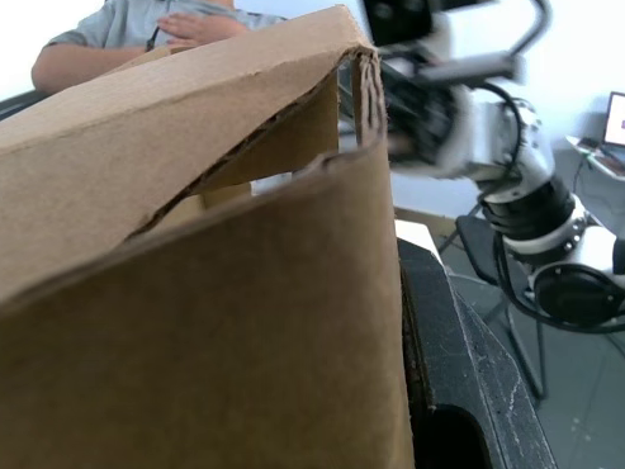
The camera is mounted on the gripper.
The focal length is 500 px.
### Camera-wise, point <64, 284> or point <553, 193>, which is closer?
Point <64, 284>

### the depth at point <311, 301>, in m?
0.052 meters

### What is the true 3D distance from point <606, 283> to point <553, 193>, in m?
0.082 meters

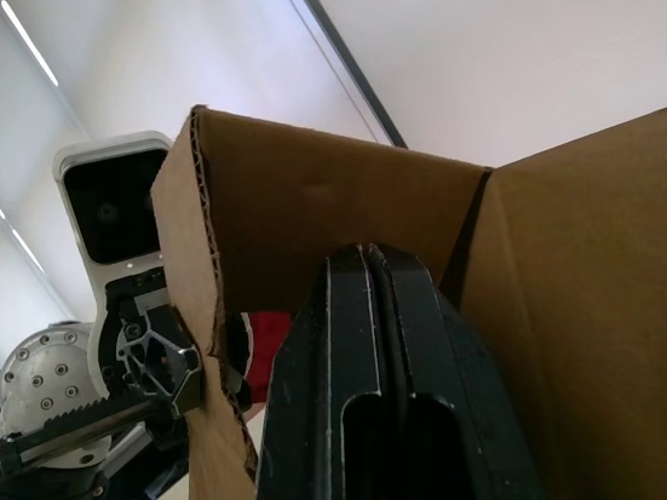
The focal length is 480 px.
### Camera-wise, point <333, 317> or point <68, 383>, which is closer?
Point <333, 317>

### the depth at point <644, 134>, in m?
0.081 meters

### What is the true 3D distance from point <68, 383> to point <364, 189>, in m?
0.204 meters

